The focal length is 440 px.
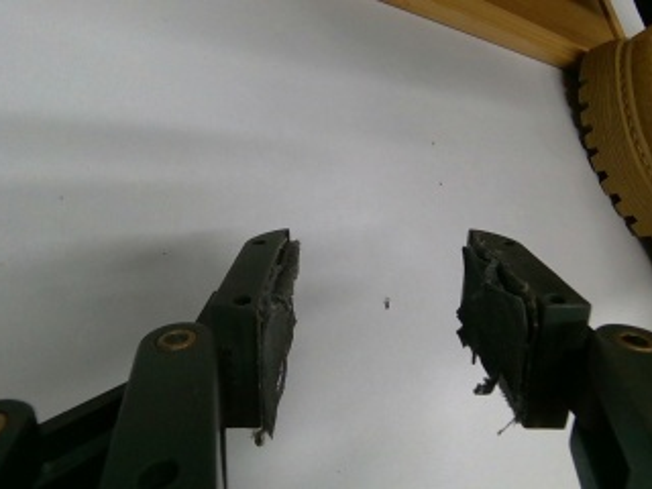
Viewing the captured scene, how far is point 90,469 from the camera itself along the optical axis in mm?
62

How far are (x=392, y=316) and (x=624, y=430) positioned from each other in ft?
0.378

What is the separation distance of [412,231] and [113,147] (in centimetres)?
11.8

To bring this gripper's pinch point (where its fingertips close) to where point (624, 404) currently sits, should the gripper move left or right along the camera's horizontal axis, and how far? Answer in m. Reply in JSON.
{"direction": "right", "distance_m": 0.026}

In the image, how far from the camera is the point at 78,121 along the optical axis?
0.425 ft

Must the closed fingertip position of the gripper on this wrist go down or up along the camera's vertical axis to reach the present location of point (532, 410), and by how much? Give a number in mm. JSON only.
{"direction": "down", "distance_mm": 23}

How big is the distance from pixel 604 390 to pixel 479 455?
0.128 meters

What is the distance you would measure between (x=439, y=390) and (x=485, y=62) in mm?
207

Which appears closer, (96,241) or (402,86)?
(96,241)

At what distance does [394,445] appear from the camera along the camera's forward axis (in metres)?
0.153

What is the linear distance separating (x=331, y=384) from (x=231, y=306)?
0.084 metres

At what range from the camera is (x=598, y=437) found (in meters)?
0.065

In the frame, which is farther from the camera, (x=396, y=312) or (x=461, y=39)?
(x=461, y=39)

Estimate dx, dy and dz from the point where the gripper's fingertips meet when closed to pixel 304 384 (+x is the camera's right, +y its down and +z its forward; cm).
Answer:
(-2.1, 3.7, 3.0)

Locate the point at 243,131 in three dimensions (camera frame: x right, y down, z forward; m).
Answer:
(-0.029, -0.040, 0.159)

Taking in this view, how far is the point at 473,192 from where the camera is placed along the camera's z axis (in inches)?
8.81

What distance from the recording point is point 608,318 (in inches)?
10.20

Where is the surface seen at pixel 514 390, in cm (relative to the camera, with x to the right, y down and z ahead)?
(3.5, 2.7, 8.0)

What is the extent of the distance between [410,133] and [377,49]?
0.149 feet

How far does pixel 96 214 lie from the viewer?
0.408ft

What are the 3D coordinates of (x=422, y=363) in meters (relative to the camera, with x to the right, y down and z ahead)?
(0.038, 0.047, 0.171)

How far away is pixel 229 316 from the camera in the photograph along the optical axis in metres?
0.074

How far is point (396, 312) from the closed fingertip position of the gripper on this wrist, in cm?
6.4

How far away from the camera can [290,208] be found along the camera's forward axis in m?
0.160

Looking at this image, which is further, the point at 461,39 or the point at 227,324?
the point at 461,39

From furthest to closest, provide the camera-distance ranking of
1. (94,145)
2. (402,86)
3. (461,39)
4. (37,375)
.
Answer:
(461,39) > (402,86) > (94,145) > (37,375)

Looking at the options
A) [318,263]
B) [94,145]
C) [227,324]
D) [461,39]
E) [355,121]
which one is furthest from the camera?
[461,39]
